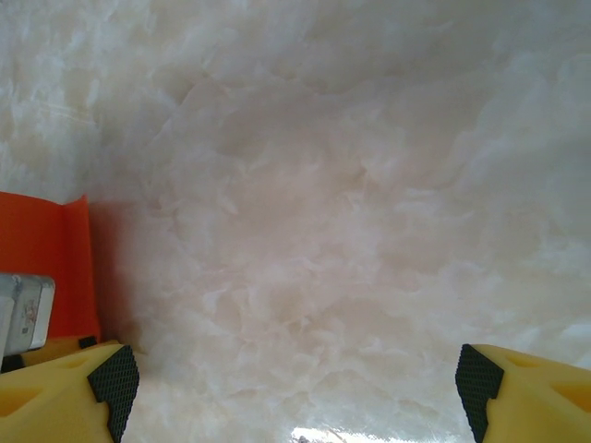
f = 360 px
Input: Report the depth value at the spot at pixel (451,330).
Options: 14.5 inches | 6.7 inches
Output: 6.7 inches
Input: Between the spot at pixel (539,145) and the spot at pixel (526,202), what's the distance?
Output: 1.0 inches
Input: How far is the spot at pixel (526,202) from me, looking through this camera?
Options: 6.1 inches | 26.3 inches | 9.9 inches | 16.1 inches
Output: 6.1 inches
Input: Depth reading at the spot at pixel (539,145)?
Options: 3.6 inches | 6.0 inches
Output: 6.0 inches
